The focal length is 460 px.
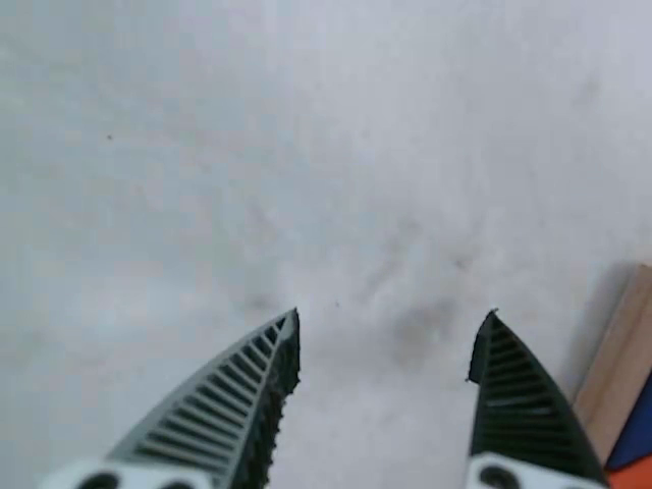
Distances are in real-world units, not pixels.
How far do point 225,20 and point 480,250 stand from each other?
3.29 inches

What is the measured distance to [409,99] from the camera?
10.9 centimetres

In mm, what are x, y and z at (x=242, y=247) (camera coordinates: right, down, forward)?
(-18, 2, 118)

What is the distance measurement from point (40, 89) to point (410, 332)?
4.44 inches

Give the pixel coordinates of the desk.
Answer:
(305,152)

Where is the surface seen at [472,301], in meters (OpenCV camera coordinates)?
(0.042, 0.016, 0.123)

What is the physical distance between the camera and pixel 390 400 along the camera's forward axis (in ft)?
0.434

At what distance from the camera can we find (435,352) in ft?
0.418

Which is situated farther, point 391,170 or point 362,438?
point 362,438

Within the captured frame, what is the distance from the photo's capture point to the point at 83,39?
111mm

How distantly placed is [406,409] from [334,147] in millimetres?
77

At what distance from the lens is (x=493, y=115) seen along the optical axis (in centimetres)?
11.0

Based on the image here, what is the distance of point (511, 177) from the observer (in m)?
0.113

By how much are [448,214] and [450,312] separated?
2.7cm

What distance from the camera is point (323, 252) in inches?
4.67

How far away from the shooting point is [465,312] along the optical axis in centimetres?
12.4

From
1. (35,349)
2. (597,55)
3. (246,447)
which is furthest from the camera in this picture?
(35,349)

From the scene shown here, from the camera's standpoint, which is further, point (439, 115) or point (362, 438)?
point (362, 438)
